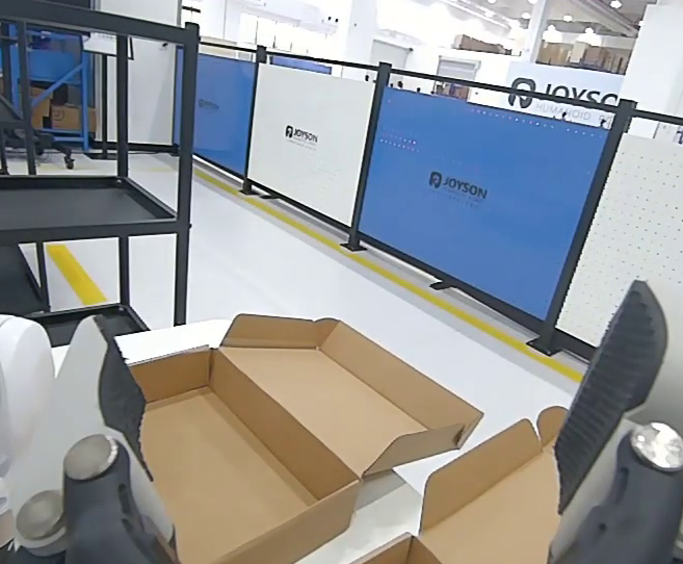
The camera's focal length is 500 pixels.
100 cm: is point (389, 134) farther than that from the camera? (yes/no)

Yes

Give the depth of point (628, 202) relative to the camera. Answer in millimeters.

Looks like 1697 mm.

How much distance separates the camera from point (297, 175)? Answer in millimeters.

Close to 3219 mm.

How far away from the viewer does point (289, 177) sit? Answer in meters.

Its depth is about 3.295 m.

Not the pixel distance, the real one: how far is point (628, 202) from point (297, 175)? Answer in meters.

Somewhere around 2.042 m.

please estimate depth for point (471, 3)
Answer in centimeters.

Looks like 537.3 cm.

